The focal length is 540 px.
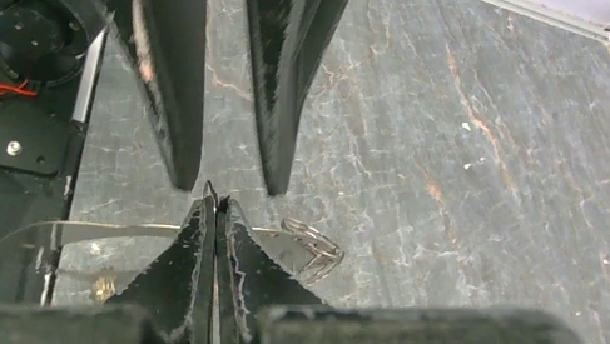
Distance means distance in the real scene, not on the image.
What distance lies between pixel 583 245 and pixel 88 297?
1.667 ft

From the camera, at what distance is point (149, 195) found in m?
0.42

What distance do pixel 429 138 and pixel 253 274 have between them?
50.2cm

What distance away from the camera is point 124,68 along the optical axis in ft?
1.45

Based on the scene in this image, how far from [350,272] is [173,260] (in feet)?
1.29

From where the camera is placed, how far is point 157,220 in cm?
41.4

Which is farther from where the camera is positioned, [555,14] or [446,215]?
[555,14]

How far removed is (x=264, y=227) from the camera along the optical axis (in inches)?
17.93

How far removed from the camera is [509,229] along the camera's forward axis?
581 millimetres

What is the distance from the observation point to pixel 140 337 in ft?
0.12

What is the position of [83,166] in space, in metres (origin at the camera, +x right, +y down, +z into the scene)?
(-0.172, -0.004, 0.400)

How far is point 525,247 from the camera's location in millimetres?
582

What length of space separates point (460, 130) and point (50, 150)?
41.2 centimetres

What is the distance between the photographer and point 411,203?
535 mm

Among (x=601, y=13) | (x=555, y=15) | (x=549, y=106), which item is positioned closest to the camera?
(x=549, y=106)

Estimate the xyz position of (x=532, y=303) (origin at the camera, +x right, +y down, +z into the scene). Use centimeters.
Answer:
(21.4, 12.5, 56.2)

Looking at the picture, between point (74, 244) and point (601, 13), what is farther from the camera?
point (601, 13)

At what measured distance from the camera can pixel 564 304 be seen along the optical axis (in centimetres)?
58.0

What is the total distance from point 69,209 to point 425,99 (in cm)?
37.7

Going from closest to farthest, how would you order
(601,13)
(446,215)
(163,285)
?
(163,285)
(446,215)
(601,13)

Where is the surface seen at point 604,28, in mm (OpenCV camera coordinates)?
(414, -203, 819)

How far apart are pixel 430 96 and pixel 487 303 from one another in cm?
21.3

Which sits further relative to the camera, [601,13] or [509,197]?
[601,13]
